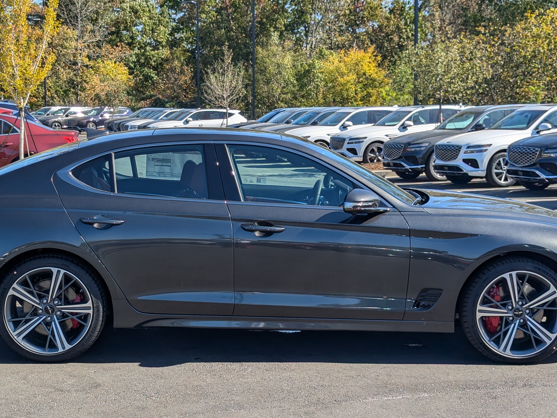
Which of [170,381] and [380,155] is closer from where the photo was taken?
[170,381]

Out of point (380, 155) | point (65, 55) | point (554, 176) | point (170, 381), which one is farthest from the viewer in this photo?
point (65, 55)

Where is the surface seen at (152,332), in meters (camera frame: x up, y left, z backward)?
(-0.97, 0.99, -5.95)

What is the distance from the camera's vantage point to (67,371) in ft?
16.4

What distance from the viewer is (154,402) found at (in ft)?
14.7

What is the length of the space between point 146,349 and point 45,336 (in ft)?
2.46

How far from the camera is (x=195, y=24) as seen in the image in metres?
67.2

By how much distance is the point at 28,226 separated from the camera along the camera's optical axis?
197 inches

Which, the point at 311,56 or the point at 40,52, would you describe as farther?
the point at 311,56

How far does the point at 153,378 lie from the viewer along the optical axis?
4.89m

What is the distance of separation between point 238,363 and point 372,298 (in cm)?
102

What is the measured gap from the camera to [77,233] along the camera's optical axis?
501 cm

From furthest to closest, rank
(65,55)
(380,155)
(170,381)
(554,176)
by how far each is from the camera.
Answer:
(65,55)
(380,155)
(554,176)
(170,381)

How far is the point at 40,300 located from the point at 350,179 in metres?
2.24

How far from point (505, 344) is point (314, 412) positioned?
1.58 metres

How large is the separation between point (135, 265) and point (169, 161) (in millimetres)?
755

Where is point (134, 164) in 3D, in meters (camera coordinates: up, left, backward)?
(0.31, 1.00, -5.23)

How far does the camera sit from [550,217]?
213 inches

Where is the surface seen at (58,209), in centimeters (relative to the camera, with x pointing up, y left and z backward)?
(0, 147, -506)

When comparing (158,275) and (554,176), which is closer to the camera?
(158,275)

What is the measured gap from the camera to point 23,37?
16.6 m

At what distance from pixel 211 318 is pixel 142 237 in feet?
2.33

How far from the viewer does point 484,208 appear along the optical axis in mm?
5340
